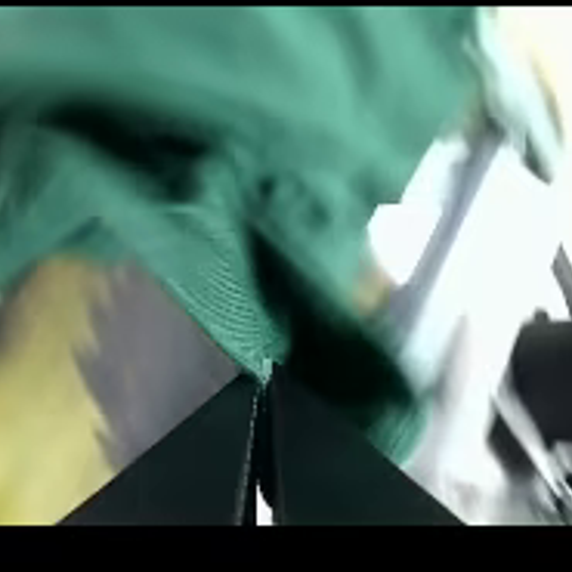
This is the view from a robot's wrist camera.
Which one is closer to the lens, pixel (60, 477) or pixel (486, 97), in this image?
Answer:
pixel (60, 477)
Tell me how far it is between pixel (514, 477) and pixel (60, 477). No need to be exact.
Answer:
0.47 metres
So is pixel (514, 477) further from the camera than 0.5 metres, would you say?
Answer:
yes
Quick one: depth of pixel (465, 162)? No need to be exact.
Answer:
0.73 metres
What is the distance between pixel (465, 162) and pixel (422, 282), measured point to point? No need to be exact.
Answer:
0.14 metres
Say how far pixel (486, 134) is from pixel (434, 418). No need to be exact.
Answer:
0.29 metres
